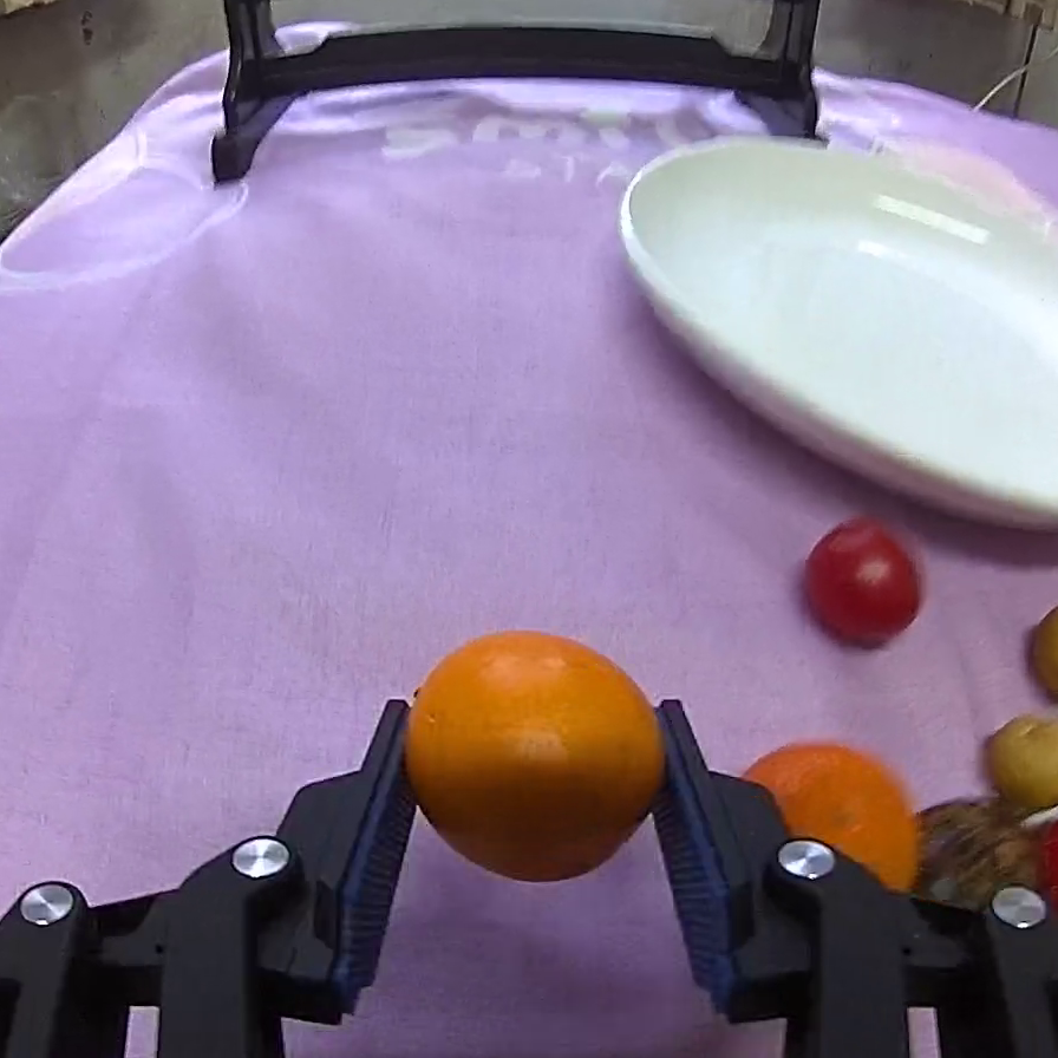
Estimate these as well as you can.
**Question:** Which way would a fan aimed from the red tomato at 859,573 at the smooth orange fruit at 530,744 push the air, right or left as seen by the camera?
**Answer:** Left.

**Question:** To slide the white dish at 905,318 toward the centre of the photo, which side of it should I push, right or left?
**Answer:** Right.

**Question:** Starting at the camera, which would the arm touch after the longer straight move, the red tomato at 859,573 or the smooth orange fruit at 530,744?
**Answer:** The red tomato.

**Question:** Which border of the image, left or right, is farther from the purple cloth at 189,488?
**Answer:** Right.

**Question:** Would a block dropped immediately to the image-right of the smooth orange fruit at 530,744 crowd the space between the smooth orange fruit at 530,744 and the red tomato at 859,573?
**Answer:** Yes.

